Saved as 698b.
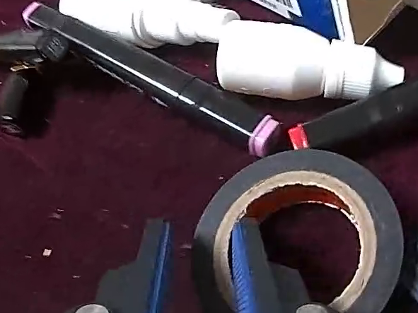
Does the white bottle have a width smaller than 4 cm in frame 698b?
Yep

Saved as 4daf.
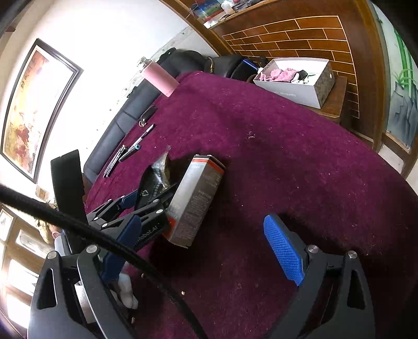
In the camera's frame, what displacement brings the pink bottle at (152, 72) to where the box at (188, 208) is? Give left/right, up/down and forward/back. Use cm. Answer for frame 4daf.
14.9 cm to the right, 36.7 cm down, 30.2 cm back

